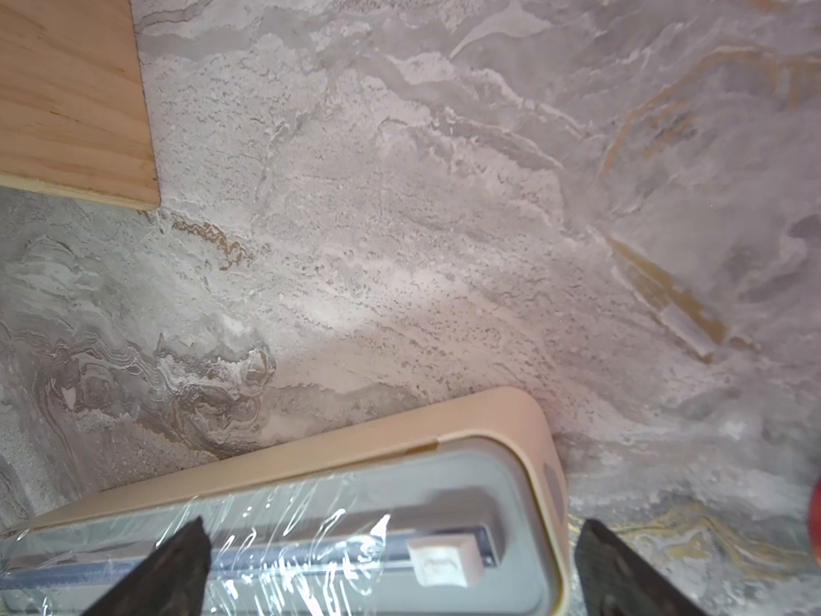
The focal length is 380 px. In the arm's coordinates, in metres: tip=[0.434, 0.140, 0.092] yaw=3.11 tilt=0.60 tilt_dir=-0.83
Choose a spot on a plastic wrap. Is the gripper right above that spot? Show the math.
Plastic wrap: at (303, 552)
Going straight down, the gripper lands at: (410, 515)
Error right in the image ≈ -0.038 m
Error up in the image ≈ -0.021 m
Image right, in the arm's axes = (cos(yaw), sin(yaw)) = (cos(3.11), sin(3.11)) = (-1.000, 0.032)
Image up, in the arm's axes = (-sin(yaw), cos(yaw)) = (-0.032, -1.000)
Move = error right × image right + error up × image up = -0.038 × (-1.000, 0.032) + (-0.021) × (-0.032, -1.000) = (0.039, 0.020) m
New position = tip + move = (0.434, 0.140) + (0.039, 0.020) = (0.473, 0.160) m
Distance to move = √(0.039² + 0.020²) = 0.044 m
Lined up (within 0.02 m)? 0.044 ≥ 0.02, so no
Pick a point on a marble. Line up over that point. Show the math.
Marble: at (593, 203)
Going straight down, the gripper lands at: (410, 515)
Error right in the image ≈ 0.046 m
Error up in the image ≈ 0.093 m
Image right, in the arm's axes = (cos(yaw), sin(yaw)) = (cos(3.11), sin(3.11)) = (-1.000, 0.032)
Image up, in the arm's axes = (-sin(yaw), cos(yaw)) = (-0.032, -1.000)
Move = error right × image right + error up × image up = 0.046 × (-1.000, 0.032) + 0.093 × (-0.032, -1.000) = (-0.049, -0.092) m
New position = tip + move = (0.434, 0.140) + (-0.049, -0.092) = (0.385, 0.048) m
Distance to move = √((-0.049)² + (-0.092)²) = 0.104 m
Lined up already (within 0.02 m)? 0.104 ≥ 0.02, so no
